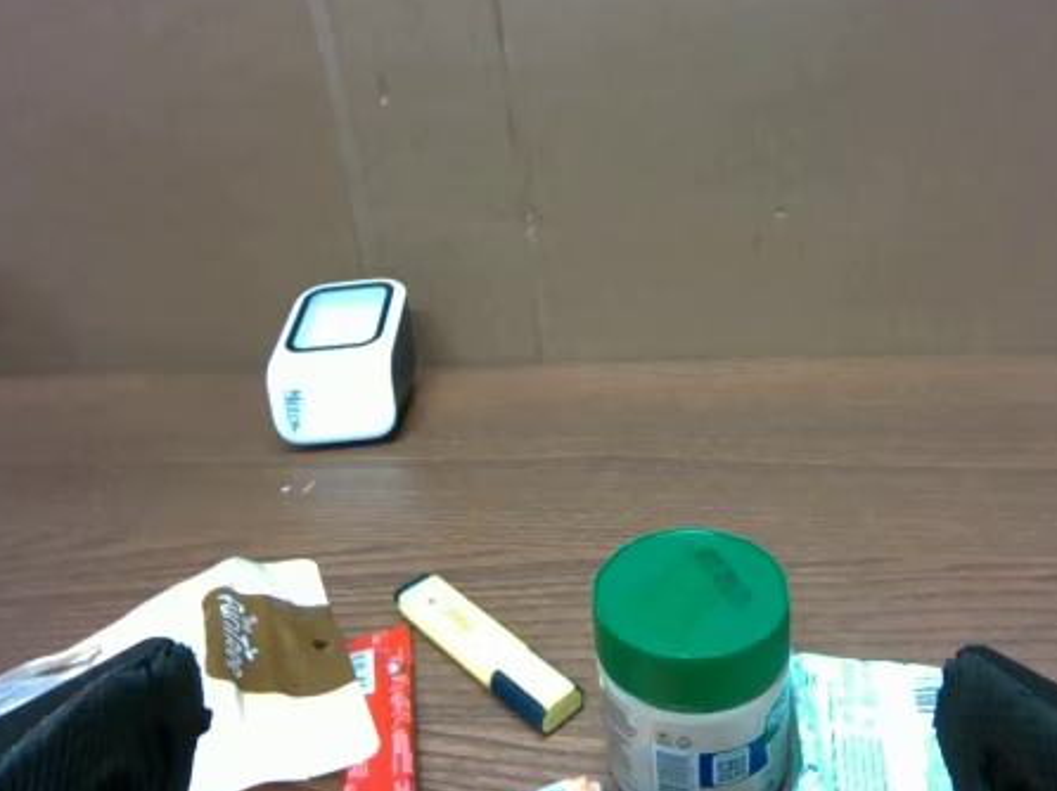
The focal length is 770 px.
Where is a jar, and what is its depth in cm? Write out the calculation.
Location: (693, 593)
Endpoints: (600, 677), (785, 677)
Apparent size = 785 - 600 = 185 px
Actual size ≈ 5.8 cm
Depth = focal length · actual size / apparent size = 770 · 5.8 / 185 = 24.1 cm
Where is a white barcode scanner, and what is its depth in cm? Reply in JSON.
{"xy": [340, 368], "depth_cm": 53.1}
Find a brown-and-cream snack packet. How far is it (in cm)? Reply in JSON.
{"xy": [252, 616], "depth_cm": 35.3}
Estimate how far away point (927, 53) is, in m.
0.504
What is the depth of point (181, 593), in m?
0.383
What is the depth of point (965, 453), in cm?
46.1
